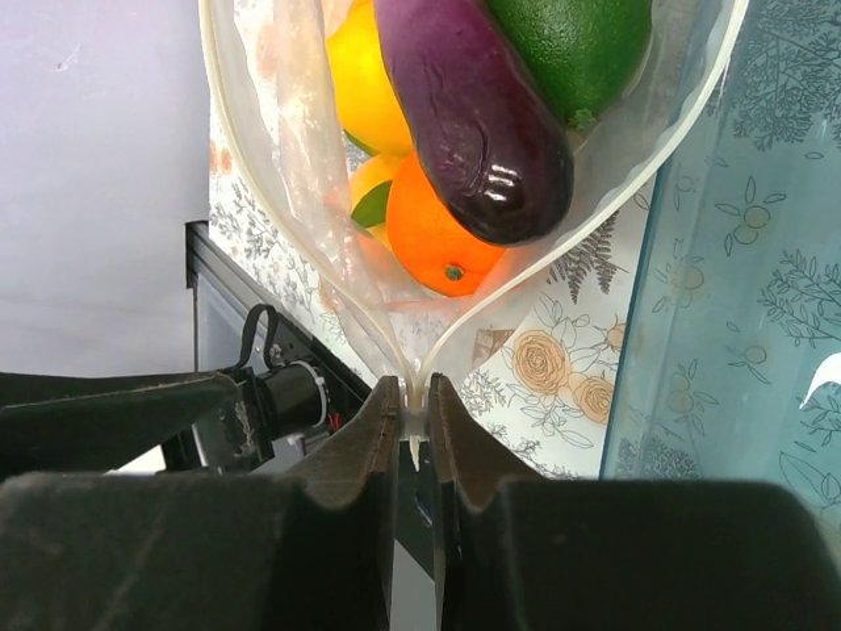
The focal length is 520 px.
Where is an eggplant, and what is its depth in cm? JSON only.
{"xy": [494, 154], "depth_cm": 14.3}
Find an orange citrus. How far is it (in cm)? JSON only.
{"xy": [439, 253], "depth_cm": 20.4}
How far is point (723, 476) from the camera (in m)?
0.241
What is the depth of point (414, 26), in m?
0.151
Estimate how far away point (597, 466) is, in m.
0.291
